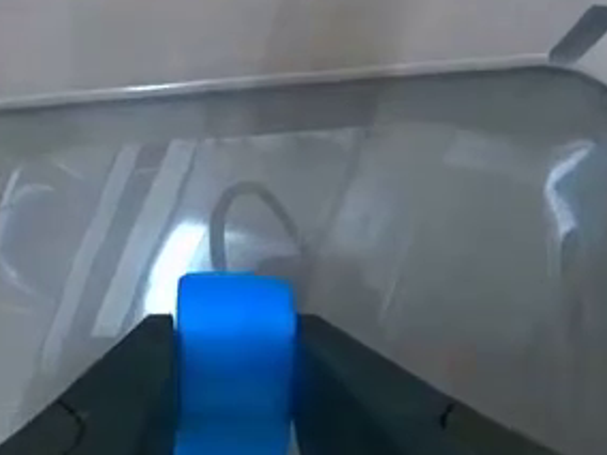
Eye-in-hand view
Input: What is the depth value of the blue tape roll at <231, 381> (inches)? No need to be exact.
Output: roughly 4 in
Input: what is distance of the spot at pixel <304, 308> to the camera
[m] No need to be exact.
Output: roughly 0.15 m
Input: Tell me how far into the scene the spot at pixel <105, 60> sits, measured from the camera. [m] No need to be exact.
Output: roughly 0.16 m
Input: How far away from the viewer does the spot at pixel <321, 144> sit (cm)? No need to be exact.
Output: roughly 16 cm
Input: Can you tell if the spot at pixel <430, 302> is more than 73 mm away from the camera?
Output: yes
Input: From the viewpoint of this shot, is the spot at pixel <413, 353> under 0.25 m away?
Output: yes
